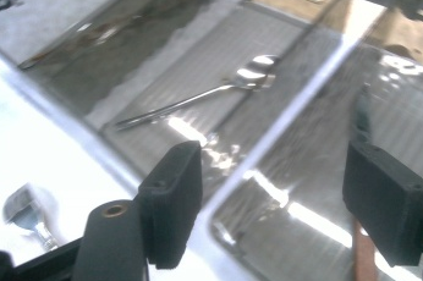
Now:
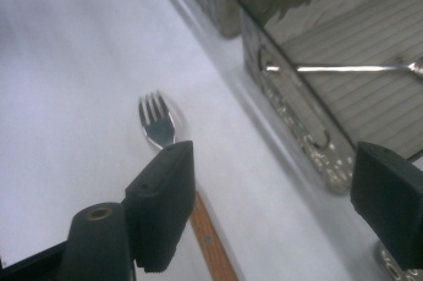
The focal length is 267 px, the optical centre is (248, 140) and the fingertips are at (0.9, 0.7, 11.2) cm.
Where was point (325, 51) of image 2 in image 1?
[168, 97]
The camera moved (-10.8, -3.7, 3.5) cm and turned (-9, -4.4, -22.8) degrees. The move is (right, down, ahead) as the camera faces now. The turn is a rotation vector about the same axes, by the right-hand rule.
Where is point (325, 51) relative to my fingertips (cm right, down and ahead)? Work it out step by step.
Match in image 1: (168, 97)
Lens distortion: small
With the camera's turn undone = (168, 97) rotated by (9, 4.4, 22.8) degrees = (218, 30)
Shift in x = 218 - 325 = -107 px
Pixels from centre = 218 - 248 = -30 px
Depth = (focal length * move right - pixels from centre * move ahead) / shift = (267 * (-10.8) - (-30) * 3.5) / (-107) = (-2883.6 - (-105)) / (-107) = -2778.6 / (-107) = 26.0 cm
Right of the camera = (x - centre x) * depth / focal length = (325 - 248) * 26.0 / 267 = 7.5 cm
Down from the camera = (y - centre y) * depth / focal length = (51 - 140) * 26.0 / 267 = -8.7 cm
From the fingertips = (right, down, depth) - fingertips = (7.5, -8.7, 26.0) - (0.9, 0.7, 11.2) = (6.6, -9.4, 14.8) cm
Would the fingertips close on that exact spot? no
